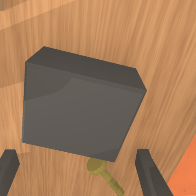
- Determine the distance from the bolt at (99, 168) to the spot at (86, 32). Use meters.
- 0.084 m.
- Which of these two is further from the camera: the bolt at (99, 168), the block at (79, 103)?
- The bolt.
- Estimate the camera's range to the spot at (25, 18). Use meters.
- 0.083 m.
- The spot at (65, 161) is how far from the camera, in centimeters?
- 13.2 cm.
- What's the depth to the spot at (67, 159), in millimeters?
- 131 mm.
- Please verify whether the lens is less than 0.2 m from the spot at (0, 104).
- Yes.
